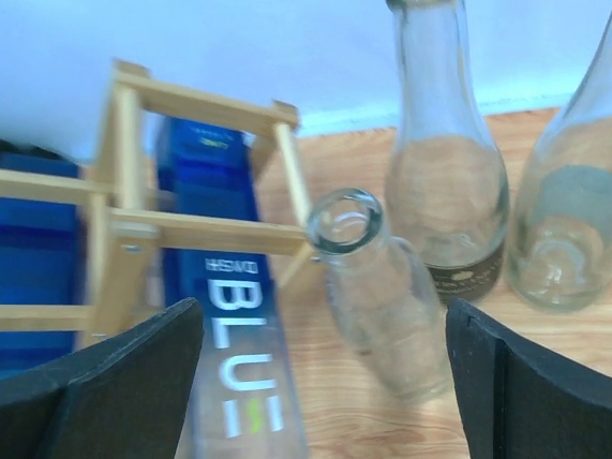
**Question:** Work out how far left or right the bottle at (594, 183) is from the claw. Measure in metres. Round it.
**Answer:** right 0.14

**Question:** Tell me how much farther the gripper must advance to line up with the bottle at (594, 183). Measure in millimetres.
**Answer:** 105

